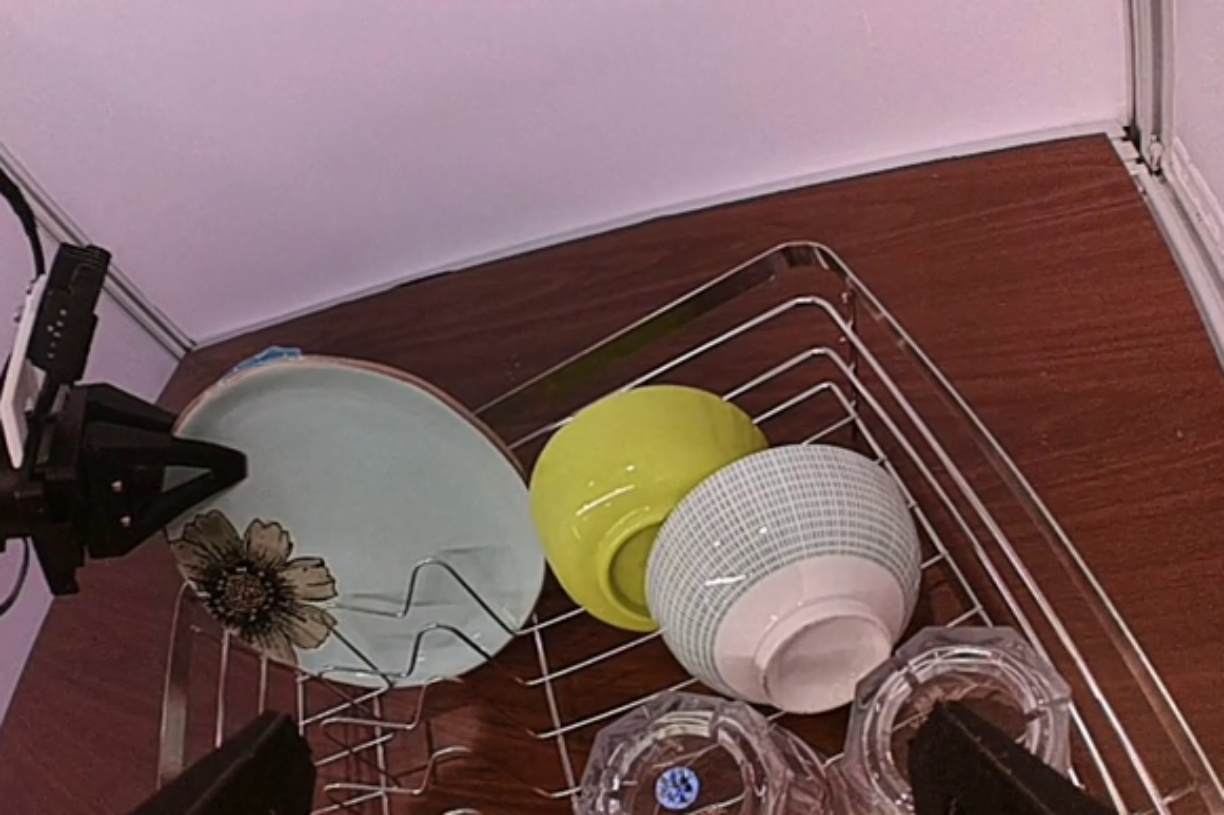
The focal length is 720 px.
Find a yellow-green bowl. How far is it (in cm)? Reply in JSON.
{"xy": [626, 458], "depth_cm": 27.8}
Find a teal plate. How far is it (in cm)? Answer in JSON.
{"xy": [373, 479], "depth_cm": 32.4}
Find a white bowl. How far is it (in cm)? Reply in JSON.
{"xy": [786, 561], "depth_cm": 22.5}
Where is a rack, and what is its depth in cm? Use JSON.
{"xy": [449, 771], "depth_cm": 33.9}
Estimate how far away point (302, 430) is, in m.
0.307
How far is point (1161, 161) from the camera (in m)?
0.397
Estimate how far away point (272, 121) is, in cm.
61.3
